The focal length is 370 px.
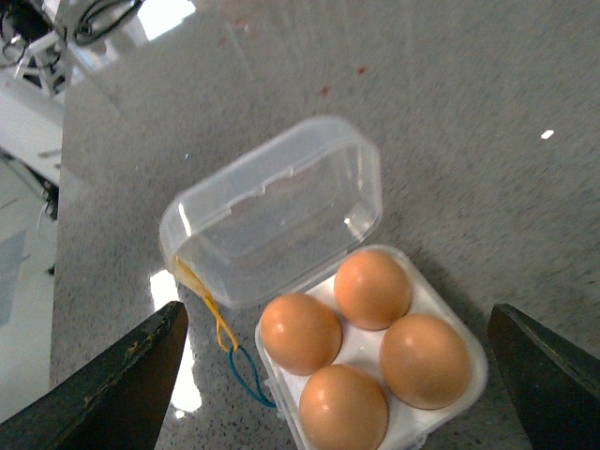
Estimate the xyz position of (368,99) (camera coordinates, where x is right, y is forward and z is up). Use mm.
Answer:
(69, 376, 131)

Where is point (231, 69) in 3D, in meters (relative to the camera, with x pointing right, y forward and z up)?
(-0.097, 0.517, 0.222)

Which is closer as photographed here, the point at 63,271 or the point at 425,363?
the point at 425,363

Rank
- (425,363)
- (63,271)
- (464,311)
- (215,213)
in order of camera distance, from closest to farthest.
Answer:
1. (215,213)
2. (425,363)
3. (464,311)
4. (63,271)

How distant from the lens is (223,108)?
0.460m

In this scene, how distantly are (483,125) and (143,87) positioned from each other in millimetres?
499

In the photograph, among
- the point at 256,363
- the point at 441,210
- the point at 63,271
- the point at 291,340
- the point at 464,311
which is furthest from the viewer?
the point at 63,271

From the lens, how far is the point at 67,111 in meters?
0.620

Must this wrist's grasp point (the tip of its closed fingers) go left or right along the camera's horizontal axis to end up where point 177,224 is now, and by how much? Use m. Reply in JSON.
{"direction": "left", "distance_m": 0.056}

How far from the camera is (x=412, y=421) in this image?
0.172m

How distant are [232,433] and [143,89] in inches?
20.72

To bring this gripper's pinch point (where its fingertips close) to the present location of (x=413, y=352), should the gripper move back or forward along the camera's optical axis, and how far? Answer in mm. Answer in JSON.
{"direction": "forward", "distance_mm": 64}

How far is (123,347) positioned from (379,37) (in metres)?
0.460

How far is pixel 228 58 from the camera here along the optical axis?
54.1 cm

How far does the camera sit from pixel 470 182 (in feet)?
0.905

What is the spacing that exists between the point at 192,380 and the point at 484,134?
0.949 feet

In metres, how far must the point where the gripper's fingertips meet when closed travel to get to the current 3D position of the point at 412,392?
0.093

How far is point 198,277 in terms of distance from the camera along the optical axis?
0.178 metres

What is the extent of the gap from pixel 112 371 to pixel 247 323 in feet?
0.654

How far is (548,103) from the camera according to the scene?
11.57 inches

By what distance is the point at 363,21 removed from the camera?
47.9 centimetres

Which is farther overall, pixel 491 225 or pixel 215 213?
pixel 491 225

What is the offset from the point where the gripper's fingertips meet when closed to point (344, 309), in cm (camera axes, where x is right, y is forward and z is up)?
(1.6, 10.3, -2.1)

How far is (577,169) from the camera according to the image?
252 mm

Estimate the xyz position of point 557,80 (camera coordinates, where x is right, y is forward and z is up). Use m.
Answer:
(0.212, 0.305, 0.124)

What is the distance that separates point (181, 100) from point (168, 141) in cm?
8.6

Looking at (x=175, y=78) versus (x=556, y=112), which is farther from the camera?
(x=175, y=78)
